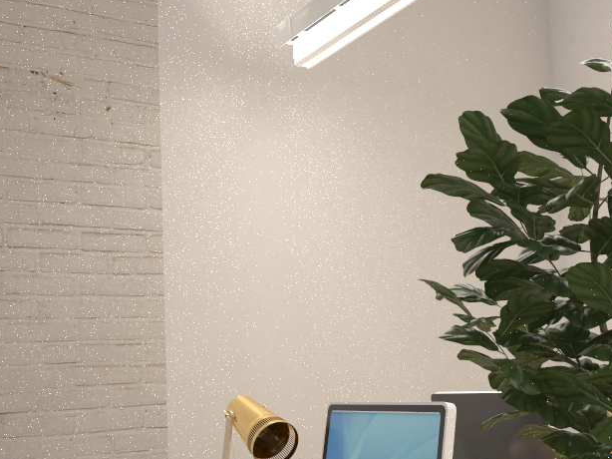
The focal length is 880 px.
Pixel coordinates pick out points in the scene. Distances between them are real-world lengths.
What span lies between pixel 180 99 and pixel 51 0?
1.74 ft

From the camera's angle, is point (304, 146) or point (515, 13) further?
point (515, 13)

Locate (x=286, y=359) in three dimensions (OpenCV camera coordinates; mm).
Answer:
(-74, 495, 3354)

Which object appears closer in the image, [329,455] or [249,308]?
[329,455]

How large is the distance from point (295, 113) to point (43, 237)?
1102mm

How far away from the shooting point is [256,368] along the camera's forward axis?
3.29 metres

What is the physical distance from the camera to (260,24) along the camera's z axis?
3.54 m

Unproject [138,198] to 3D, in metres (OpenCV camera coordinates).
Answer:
(-0.59, -0.11, 3.18)

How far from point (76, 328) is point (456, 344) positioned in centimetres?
160

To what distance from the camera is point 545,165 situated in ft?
4.28

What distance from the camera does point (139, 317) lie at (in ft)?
10.2

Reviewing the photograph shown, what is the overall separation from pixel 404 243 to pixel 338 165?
17.1 inches

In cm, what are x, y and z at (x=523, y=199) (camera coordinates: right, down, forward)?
(28, -4, 111)

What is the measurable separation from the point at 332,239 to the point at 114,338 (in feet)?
3.14

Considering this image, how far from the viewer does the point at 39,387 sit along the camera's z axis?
2.92 metres

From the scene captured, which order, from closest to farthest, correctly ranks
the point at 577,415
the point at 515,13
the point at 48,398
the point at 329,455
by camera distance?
the point at 577,415 → the point at 329,455 → the point at 48,398 → the point at 515,13

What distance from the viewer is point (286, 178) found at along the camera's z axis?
11.4ft

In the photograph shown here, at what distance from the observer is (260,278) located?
3.36m

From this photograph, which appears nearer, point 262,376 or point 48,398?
point 48,398

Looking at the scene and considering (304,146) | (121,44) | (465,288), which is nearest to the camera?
(465,288)

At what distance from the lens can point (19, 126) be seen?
3031 mm

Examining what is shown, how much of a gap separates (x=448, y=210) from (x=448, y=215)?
0.02 metres

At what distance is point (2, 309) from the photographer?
290cm
